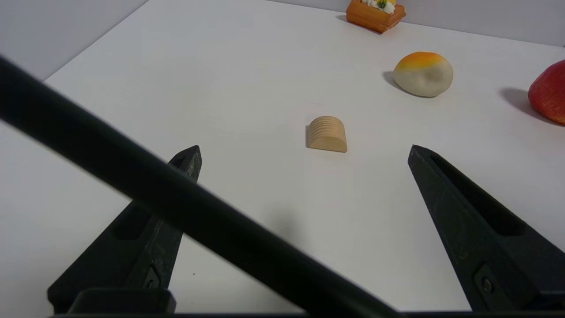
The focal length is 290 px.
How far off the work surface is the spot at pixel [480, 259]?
10.5 centimeters
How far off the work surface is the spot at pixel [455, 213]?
10.5 centimeters
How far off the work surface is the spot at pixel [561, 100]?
2.8 centimeters
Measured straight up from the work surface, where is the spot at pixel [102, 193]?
0.0 centimeters
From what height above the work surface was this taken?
17.5 centimeters
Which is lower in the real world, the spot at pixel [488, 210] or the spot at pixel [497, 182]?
The spot at pixel [497, 182]
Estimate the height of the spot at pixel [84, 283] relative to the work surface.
10.8 centimeters
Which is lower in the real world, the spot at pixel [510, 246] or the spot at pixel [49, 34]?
The spot at pixel [49, 34]
